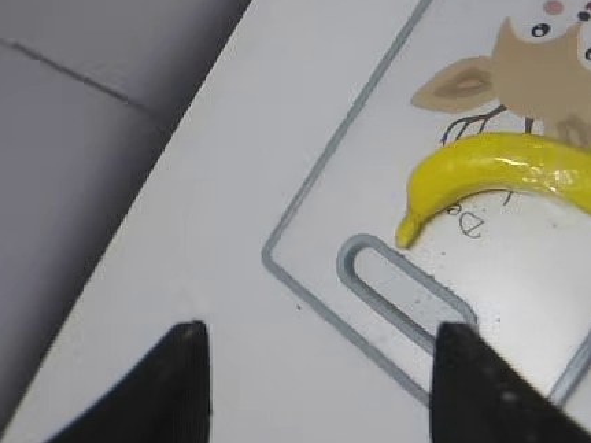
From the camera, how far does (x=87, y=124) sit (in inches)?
22.27

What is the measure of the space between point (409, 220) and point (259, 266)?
0.135 m

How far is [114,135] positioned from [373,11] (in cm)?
24.7

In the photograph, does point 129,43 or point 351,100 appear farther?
point 129,43

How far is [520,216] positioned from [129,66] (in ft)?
1.112

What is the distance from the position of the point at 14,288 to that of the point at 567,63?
18.94 inches

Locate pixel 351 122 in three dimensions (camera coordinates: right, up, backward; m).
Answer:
(0.043, 0.075, -0.507)

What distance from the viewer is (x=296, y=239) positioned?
51.2cm

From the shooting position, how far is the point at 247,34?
0.586m

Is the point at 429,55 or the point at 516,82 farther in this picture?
the point at 429,55

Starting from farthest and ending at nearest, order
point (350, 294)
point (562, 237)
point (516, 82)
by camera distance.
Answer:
point (350, 294), point (516, 82), point (562, 237)

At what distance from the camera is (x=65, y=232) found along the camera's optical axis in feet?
1.997

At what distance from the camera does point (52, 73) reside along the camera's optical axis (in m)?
0.520

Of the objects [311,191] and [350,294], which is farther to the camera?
[311,191]

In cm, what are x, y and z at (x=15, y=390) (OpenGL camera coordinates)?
(-26.8, -16.1, -66.3)

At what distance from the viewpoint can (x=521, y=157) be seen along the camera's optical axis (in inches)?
15.83

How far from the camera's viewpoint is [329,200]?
504mm

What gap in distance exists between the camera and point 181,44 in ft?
1.946

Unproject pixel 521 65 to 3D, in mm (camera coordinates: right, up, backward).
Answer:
(151, 105, -447)

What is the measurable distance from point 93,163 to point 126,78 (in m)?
0.081

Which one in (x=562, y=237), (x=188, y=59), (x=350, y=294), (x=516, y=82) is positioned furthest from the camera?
(x=188, y=59)

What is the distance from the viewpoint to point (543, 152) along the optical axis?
395 mm

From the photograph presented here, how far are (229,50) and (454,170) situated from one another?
26.0 centimetres
